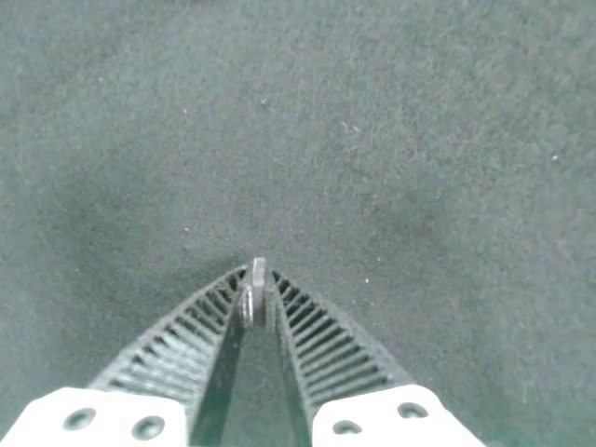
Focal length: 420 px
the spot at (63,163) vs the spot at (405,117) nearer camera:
the spot at (405,117)
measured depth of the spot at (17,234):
6.5 inches
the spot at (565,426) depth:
4.9 inches
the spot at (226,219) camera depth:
5.7 inches
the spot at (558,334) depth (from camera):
4.8 inches
